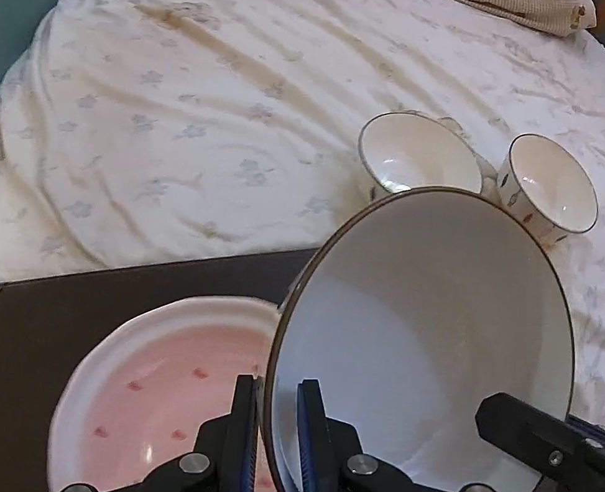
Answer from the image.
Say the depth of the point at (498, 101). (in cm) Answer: Its depth is about 44.9 cm.
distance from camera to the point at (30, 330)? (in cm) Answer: 23.8 cm or so.
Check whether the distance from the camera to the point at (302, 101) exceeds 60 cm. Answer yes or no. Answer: No.
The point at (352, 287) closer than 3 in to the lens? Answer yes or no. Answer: No.
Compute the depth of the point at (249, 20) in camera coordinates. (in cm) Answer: 48.3 cm.
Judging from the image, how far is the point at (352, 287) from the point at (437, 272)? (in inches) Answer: My estimate is 1.4 in.
